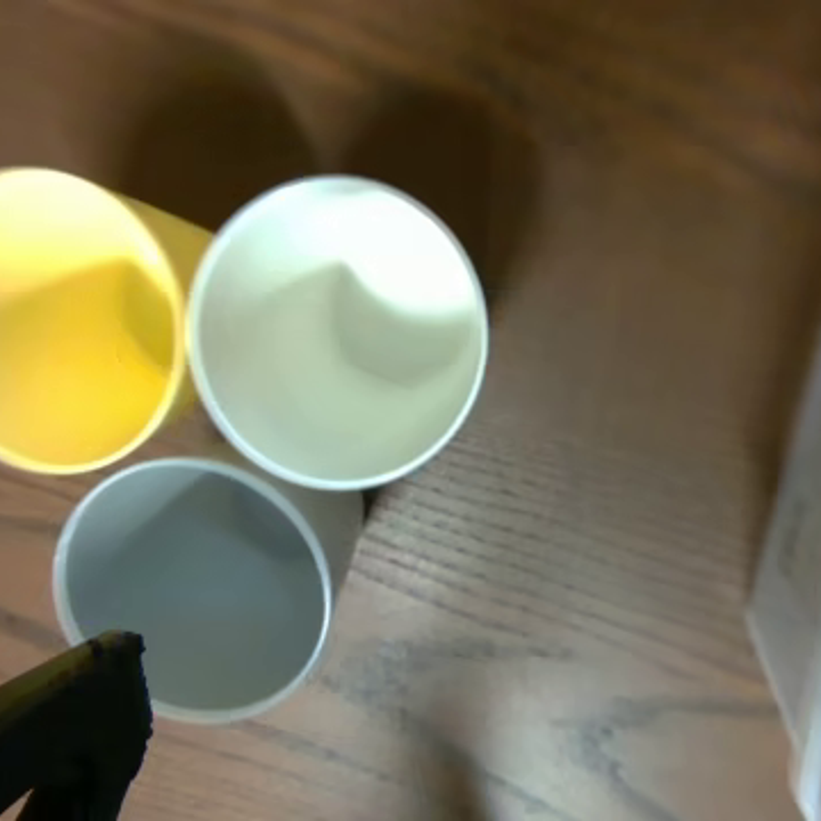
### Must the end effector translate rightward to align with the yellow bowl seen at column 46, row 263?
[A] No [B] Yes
[A]

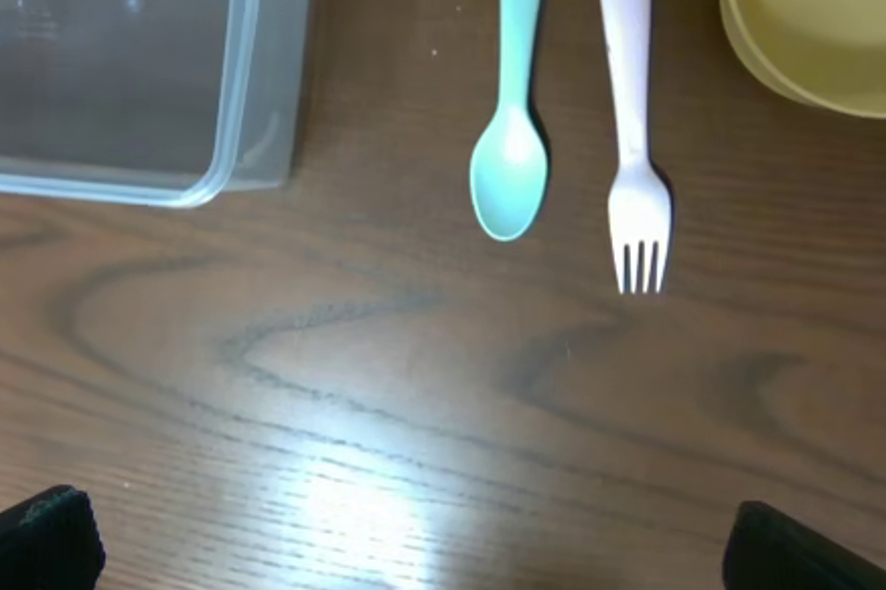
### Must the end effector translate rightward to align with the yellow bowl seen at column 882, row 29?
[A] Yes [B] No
[A]

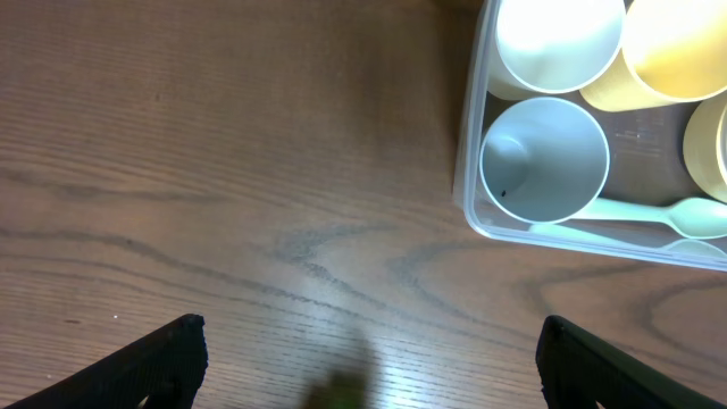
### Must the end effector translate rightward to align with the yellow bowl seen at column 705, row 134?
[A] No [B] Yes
[B]

